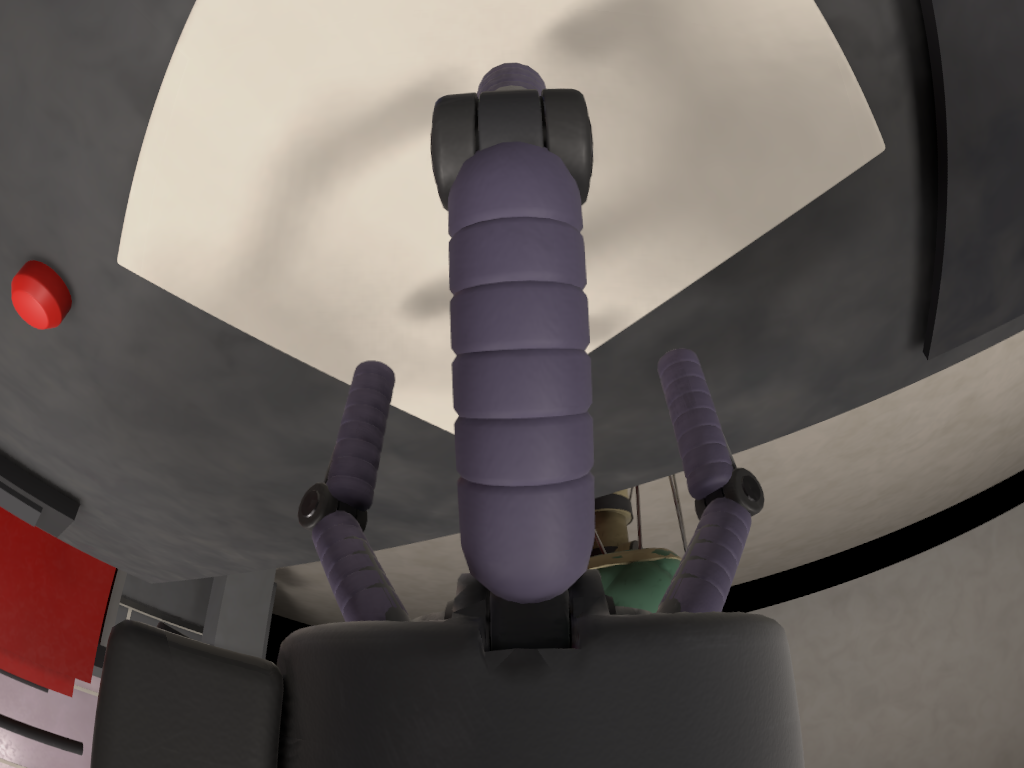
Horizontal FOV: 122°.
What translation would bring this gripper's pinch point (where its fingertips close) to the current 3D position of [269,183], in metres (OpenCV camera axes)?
(-0.077, -0.037, -0.005)

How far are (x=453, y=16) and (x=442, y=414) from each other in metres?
0.164

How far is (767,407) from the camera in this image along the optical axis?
0.758 feet

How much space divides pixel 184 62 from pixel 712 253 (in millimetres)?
175

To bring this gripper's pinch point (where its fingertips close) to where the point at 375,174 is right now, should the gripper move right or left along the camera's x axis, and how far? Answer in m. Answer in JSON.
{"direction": "left", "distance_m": 0.043}

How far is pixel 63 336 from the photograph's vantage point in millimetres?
180

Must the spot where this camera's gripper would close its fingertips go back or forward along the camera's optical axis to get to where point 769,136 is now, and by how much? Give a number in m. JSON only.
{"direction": "back", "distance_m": 0.017}

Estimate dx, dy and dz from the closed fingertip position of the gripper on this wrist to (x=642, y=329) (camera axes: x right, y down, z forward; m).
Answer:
(0.050, 0.002, 0.057)

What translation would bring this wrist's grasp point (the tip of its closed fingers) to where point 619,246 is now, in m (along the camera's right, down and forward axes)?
(0.032, -0.020, 0.017)

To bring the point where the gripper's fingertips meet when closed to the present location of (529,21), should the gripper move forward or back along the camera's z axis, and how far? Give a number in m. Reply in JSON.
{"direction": "back", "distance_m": 0.037}

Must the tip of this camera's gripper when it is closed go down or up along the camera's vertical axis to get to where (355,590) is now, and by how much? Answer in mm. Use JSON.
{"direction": "down", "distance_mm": 70}

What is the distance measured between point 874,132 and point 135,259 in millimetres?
263

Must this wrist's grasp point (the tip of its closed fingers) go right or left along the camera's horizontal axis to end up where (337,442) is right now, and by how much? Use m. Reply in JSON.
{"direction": "left", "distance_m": 0.054}

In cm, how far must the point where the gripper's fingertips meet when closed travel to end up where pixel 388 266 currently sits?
5.2

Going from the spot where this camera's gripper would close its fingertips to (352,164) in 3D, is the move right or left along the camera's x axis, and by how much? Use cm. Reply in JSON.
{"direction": "left", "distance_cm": 4.9}

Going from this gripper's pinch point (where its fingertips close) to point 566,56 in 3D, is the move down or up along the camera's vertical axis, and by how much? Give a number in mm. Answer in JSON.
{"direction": "up", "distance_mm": 58}

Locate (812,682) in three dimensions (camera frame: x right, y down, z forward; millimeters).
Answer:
(3820, 3795, 4432)

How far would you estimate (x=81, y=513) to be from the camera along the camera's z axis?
1.331ft

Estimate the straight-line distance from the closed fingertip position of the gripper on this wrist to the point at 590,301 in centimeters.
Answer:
4.3

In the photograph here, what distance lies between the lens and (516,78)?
7.0cm
